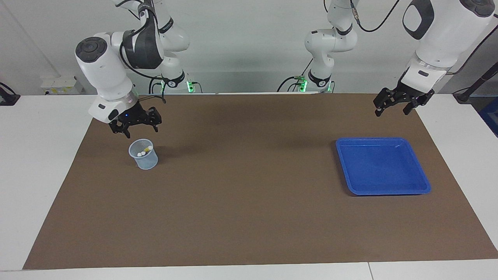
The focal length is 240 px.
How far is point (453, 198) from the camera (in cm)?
94.0
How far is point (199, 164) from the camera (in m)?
1.000
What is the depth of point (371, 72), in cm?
195.7
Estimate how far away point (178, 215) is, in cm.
87.8
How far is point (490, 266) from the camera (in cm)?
80.3
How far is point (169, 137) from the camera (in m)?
1.074
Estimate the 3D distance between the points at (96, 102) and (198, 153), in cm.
46.3
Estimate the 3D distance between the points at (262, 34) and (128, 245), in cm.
146.8
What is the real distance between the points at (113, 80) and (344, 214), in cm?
84.8
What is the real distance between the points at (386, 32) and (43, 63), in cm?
245.6
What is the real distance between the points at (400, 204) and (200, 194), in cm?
75.8
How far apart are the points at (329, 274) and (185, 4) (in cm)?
158.4
